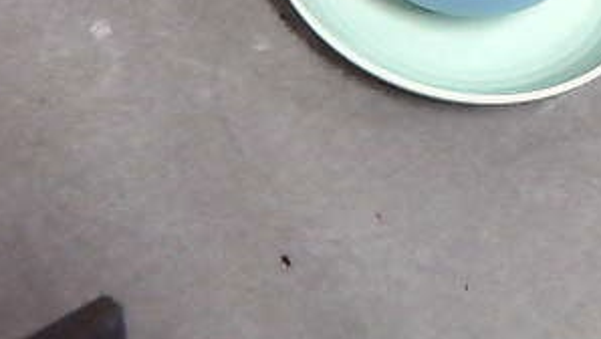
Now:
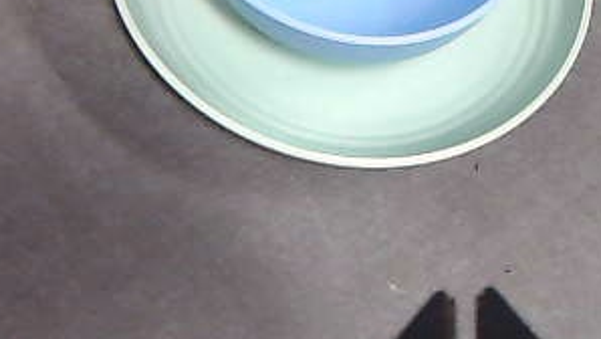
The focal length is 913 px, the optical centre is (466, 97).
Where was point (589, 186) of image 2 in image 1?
[578, 303]
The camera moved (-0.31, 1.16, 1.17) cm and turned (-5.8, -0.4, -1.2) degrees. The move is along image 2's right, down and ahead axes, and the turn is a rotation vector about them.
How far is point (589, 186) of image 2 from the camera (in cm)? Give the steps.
In image 1: (578, 303)
Lens distortion: small
Without the rotation = (578, 303) rotated by (5.8, 0.4, 1.2) degrees = (579, 210)
Disparity in y = 210 − 186 = 24 px
Pixels from centre = 210 − 97 = 113 px
Depth = (focal length × move down − pixels from centre × move ahead) / disparity = (913 × 1.16 − 113 × 1.17) / 24 = (1059.08 − 132.21) / 24 = 926.87 / 24 = 38.6 cm
